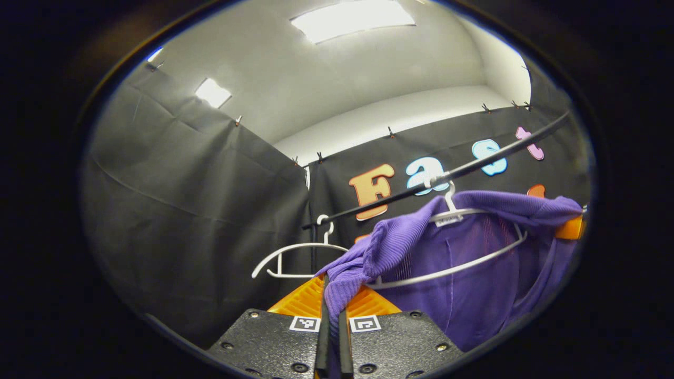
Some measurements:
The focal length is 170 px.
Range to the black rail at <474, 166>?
The camera is 21.0 cm from the black rail at <474, 166>.
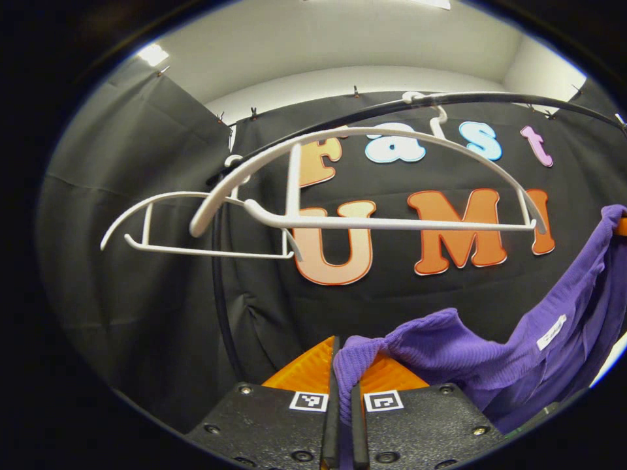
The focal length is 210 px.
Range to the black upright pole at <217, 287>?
The camera is 32.8 cm from the black upright pole at <217, 287>.
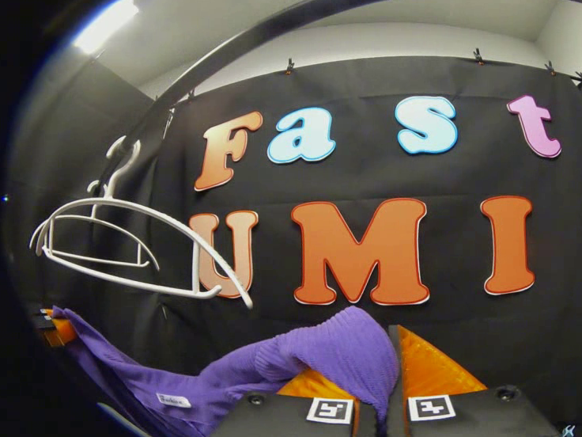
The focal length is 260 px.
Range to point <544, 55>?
The camera is 50.0 cm from point <544, 55>.
